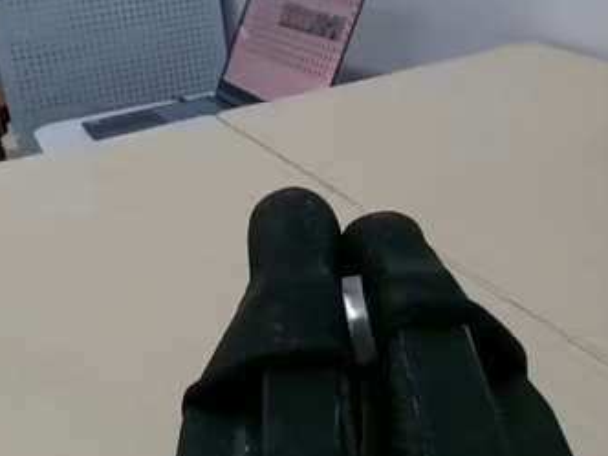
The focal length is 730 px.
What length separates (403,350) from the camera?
0.223 ft

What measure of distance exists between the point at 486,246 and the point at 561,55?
0.424 meters

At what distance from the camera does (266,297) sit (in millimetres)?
73

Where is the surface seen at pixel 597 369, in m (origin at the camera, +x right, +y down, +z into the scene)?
(0.120, 0.057, 0.304)

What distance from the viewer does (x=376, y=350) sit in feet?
0.241

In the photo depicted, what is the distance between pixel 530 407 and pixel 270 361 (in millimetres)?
25

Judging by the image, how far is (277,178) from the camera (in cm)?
51.8

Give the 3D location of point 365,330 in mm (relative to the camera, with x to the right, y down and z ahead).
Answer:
(6, 11, 76)

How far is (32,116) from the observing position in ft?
4.578

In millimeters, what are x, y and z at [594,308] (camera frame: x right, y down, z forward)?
(134, 37, 343)

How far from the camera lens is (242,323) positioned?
0.072 metres

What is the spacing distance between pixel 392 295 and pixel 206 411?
22 millimetres

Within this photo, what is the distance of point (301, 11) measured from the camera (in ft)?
3.446

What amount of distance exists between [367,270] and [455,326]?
0.048ft

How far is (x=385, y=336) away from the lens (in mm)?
72

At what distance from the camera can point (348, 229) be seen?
0.099 metres
